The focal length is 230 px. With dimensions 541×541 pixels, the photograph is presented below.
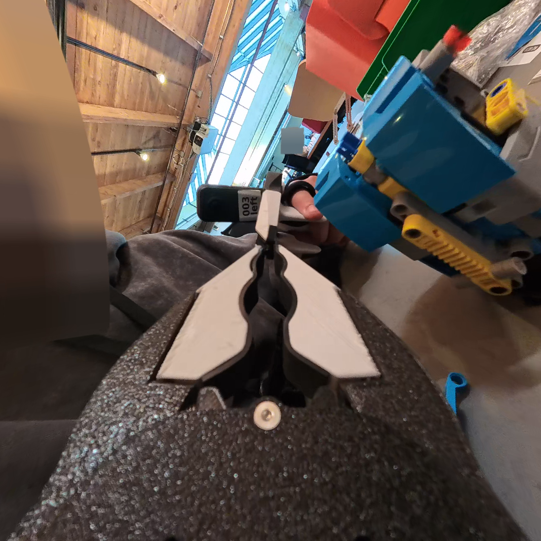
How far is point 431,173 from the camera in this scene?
82 millimetres

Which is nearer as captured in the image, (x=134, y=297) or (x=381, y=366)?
(x=381, y=366)

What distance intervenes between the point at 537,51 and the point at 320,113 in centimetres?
107.2

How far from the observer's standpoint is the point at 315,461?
45 mm

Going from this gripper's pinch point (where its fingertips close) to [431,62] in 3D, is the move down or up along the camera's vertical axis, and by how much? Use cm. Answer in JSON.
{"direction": "up", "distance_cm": 5.3}

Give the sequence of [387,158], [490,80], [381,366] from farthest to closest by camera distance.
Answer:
[490,80] > [387,158] > [381,366]

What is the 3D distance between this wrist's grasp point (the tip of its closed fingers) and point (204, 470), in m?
0.122

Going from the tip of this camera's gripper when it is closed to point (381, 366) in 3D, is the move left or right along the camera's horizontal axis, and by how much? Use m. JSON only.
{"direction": "right", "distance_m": 0.033}

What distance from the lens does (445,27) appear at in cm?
31.1

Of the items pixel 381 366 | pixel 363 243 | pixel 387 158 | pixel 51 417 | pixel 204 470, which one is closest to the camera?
pixel 204 470

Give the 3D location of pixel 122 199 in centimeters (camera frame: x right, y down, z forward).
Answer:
(-266.7, -128.1, 408.8)

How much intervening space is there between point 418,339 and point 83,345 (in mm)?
300

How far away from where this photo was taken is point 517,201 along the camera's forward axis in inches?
3.26

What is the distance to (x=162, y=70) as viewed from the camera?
3494 mm

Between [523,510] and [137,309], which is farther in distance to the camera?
[137,309]

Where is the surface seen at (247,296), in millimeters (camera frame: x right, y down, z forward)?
(-10, 11, 98)

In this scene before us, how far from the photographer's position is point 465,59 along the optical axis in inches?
9.01

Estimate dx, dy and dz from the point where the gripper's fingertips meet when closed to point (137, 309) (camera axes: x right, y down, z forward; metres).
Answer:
(-0.152, 0.060, 0.107)

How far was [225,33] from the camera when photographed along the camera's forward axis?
3.935 meters

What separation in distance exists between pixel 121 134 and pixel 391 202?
14.915 feet

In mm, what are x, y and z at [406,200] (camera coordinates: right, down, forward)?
(57, -29, 94)

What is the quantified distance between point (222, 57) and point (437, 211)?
5573 mm

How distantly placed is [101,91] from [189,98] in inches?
68.41

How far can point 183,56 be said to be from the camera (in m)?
3.674

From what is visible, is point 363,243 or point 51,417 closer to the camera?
point 363,243

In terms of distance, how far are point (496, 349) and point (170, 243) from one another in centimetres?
37.4

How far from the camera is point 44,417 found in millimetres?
184
